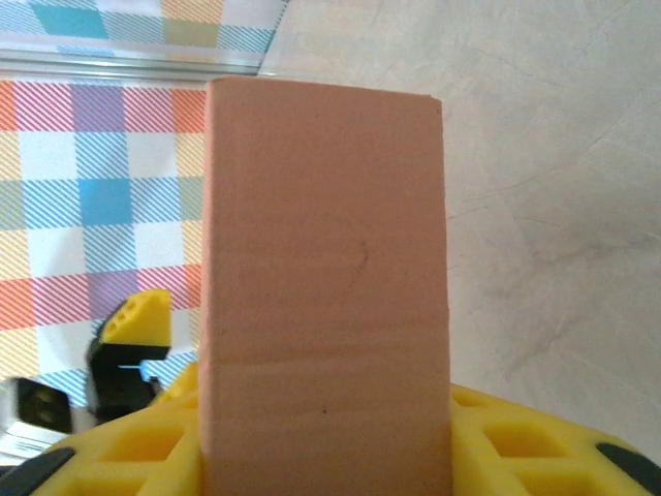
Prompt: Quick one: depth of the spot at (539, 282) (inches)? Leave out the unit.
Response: 7.7

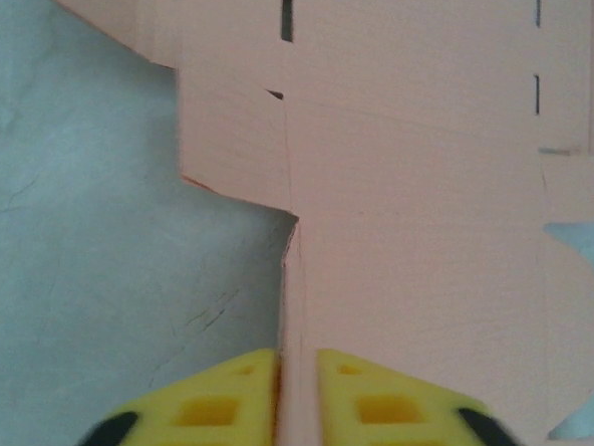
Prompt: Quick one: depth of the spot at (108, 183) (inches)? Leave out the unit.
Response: 4.5

